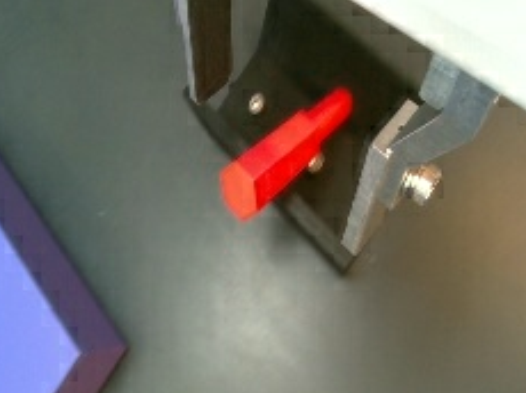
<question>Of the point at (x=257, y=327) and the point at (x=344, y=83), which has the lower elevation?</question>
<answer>The point at (x=257, y=327)</answer>
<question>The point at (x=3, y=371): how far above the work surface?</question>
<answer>Roughly 5.4 centimeters</answer>
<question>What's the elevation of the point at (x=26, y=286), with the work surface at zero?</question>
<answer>Roughly 5.4 centimeters</answer>
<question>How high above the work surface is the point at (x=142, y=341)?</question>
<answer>Roughly 0.0 centimeters</answer>
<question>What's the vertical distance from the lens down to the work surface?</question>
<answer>Roughly 23.2 centimeters</answer>
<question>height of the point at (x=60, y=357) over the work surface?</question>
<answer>Roughly 5.4 centimeters</answer>
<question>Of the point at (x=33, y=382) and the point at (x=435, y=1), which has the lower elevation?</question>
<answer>The point at (x=33, y=382)</answer>
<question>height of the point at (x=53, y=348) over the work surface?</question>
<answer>Roughly 5.4 centimeters</answer>
